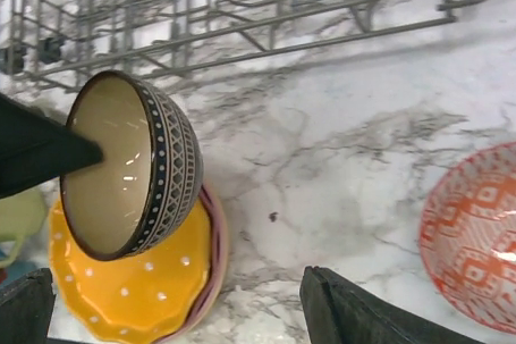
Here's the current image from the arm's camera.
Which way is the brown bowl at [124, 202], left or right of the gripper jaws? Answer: Left.
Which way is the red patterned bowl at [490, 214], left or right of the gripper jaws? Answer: Right.
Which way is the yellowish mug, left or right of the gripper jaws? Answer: Left.
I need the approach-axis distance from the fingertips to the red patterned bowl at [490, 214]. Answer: About 123 millimeters.
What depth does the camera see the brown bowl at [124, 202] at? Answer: About 302 millimeters.
